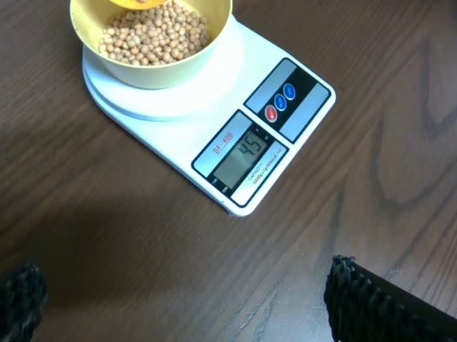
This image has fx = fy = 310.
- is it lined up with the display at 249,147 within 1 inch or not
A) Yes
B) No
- B) No
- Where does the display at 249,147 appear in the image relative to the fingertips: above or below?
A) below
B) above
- B) above
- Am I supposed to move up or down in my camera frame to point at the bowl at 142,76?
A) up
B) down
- A) up
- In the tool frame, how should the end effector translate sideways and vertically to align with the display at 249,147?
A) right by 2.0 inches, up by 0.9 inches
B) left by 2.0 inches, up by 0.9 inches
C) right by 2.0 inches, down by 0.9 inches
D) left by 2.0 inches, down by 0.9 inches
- C) right by 2.0 inches, down by 0.9 inches
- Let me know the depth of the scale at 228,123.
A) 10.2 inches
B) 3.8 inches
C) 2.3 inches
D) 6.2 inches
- A) 10.2 inches
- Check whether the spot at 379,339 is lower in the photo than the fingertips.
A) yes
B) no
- A) yes
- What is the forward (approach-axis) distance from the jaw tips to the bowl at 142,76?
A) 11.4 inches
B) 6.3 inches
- B) 6.3 inches
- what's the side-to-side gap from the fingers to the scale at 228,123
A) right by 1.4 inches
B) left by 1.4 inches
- A) right by 1.4 inches
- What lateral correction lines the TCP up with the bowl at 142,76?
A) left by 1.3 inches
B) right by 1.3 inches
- A) left by 1.3 inches
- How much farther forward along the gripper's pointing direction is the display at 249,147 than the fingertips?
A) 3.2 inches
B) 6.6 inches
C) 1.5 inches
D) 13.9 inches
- B) 6.6 inches
